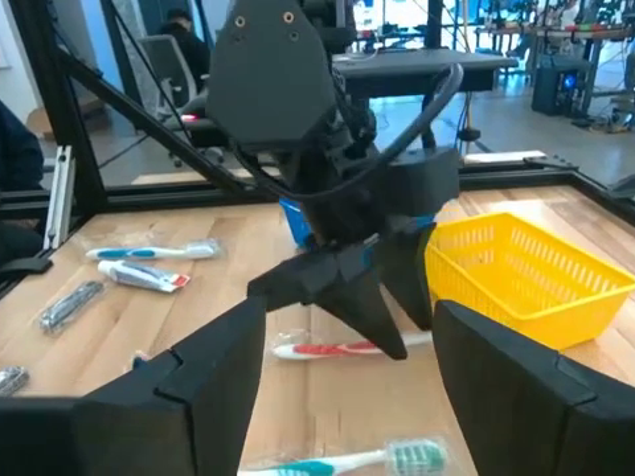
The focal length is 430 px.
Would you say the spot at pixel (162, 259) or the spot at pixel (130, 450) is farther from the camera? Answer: The spot at pixel (162, 259), by depth.
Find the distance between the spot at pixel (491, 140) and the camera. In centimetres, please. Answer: Roughly 378.4cm from the viewpoint.
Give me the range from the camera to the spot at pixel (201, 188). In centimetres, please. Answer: Roughly 67.9cm.
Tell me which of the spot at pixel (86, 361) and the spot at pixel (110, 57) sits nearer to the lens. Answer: The spot at pixel (86, 361), it seems.
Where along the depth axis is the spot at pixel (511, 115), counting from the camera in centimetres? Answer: The camera is 455.4cm from the spot at pixel (511, 115).
